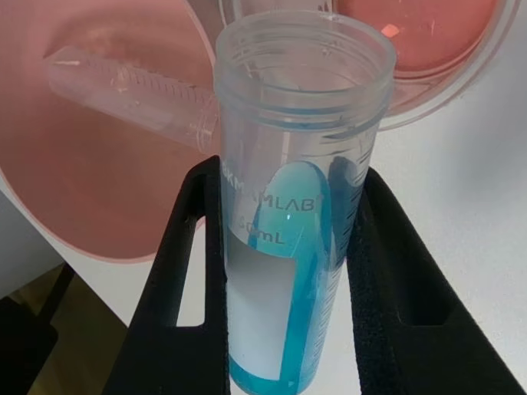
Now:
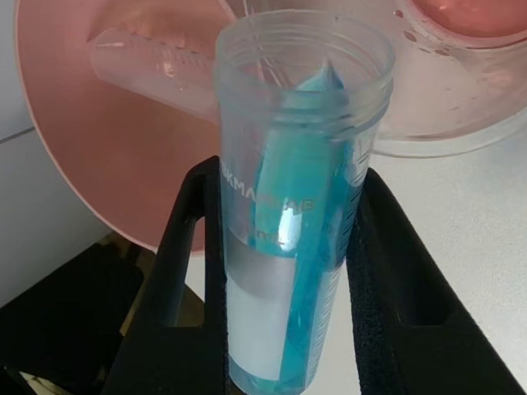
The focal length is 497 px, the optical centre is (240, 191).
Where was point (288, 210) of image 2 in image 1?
moved
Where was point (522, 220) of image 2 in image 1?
[440, 235]
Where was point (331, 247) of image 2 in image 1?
on the gripper
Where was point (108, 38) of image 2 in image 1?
[67, 55]
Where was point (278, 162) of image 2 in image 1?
moved
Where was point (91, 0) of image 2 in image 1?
[54, 18]
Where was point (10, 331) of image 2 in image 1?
out of view
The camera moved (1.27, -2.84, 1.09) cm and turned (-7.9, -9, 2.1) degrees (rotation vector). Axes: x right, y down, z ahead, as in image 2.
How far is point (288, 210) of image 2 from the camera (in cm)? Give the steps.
In image 1: it moved, so can't triangulate
Depth by eye ≈ 10.1 cm
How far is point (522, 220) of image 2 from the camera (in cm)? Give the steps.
In image 1: (440, 235)
Lens distortion: small
Without the rotation = (440, 235) rotated by (7.9, 9, -2.1) degrees = (538, 158)
Disparity in y = 158 - 220 = -62 px
Pixels from centre = 158 - 191 = -33 px
Depth = (focal length * move down - pixels from centre * move ahead) / disparity = (497 * (-2.84) - (-33) * 1.09) / (-62) = (-1411.48 - (-35.97)) / (-62) = -1375.51 / (-62) = 22.2 cm
